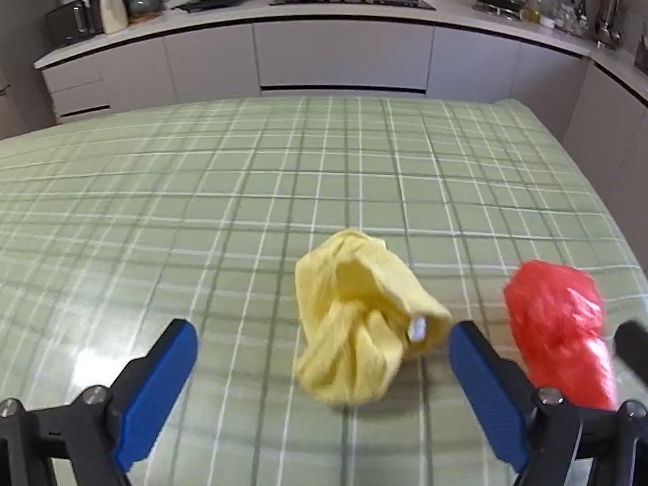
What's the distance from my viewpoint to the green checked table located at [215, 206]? 0.28 metres
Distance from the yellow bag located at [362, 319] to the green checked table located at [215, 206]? 0.18 metres
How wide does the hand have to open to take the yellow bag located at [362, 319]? 0.08 metres
